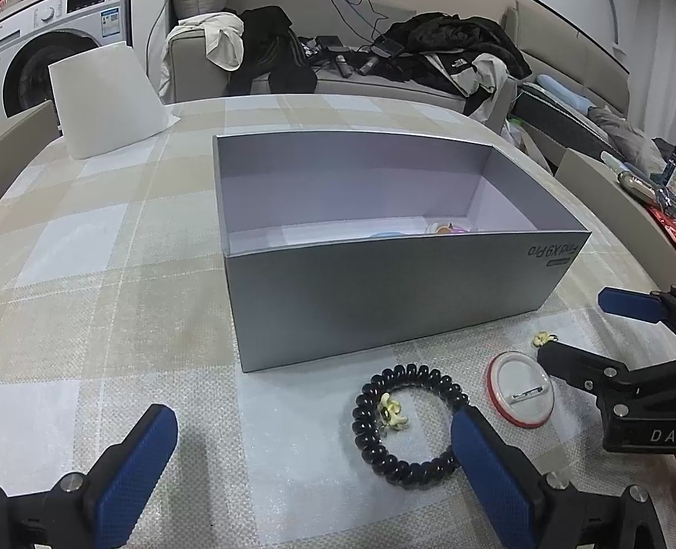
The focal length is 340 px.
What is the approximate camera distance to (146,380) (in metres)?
0.122

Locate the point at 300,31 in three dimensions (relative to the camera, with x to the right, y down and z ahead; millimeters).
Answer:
(-135, -1080, 1200)

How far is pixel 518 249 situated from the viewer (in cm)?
13.3

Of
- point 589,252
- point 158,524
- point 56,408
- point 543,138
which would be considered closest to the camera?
point 158,524

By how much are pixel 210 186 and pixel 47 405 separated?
0.620 ft

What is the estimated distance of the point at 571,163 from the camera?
394mm

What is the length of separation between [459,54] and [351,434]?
1522mm

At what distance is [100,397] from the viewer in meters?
0.111

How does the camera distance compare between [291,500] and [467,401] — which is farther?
[467,401]

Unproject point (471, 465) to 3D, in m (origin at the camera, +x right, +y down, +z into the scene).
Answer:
(0.044, 0.059, 0.089)

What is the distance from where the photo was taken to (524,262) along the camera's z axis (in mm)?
142

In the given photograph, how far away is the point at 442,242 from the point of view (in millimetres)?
114

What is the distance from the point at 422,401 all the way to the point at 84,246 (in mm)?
219

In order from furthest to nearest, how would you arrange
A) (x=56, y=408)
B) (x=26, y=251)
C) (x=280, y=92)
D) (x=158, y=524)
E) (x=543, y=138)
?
1. (x=543, y=138)
2. (x=280, y=92)
3. (x=26, y=251)
4. (x=56, y=408)
5. (x=158, y=524)

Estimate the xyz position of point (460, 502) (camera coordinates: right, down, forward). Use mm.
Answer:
(50, 85, 103)

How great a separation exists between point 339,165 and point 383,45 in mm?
1260

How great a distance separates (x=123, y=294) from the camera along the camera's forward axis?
15.3 centimetres

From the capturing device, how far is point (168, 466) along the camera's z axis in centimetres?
9.8

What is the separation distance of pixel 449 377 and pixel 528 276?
6.7 centimetres

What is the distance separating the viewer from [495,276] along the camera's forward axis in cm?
14.2

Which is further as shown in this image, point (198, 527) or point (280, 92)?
point (280, 92)

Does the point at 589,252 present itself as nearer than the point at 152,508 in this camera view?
No

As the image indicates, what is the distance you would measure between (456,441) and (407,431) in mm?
26
